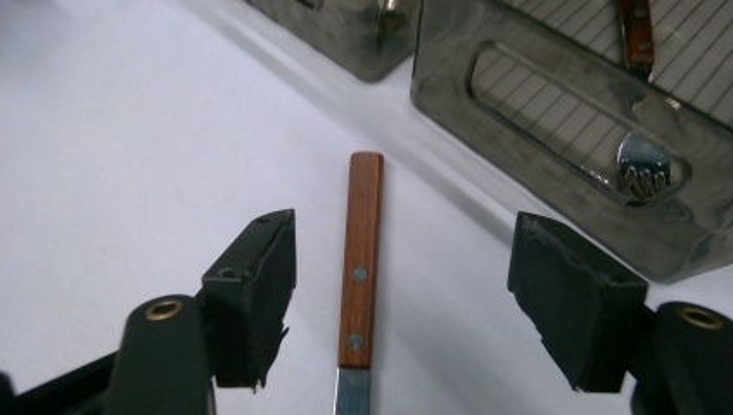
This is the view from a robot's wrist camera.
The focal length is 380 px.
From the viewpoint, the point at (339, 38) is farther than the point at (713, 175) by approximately 8.8 centimeters.
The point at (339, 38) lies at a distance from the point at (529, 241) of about 15.6 centimeters.
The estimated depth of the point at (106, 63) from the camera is 23.1 centimeters.
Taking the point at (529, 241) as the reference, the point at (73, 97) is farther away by 12.9 centimeters.
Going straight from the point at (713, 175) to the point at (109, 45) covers 31.0 centimeters.
